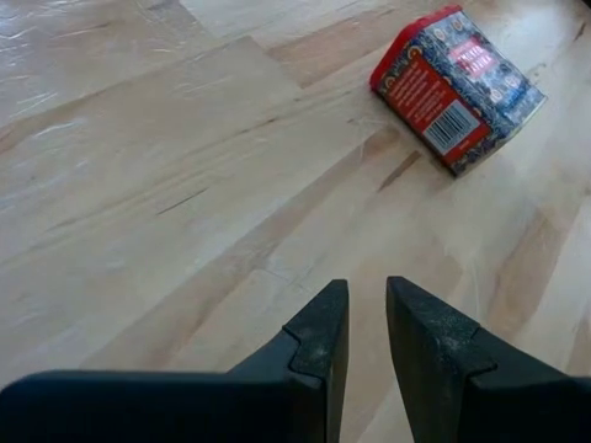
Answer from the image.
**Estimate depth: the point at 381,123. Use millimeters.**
Roughly 231 millimeters.

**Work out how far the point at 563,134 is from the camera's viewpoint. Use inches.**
Roughly 12.0 inches.

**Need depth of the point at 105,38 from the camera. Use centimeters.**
Roughly 18.8 centimeters.

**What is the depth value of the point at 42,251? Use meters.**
Roughly 0.142 meters.

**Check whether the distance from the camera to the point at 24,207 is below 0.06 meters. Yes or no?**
No.

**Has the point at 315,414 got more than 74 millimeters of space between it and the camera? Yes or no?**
No.

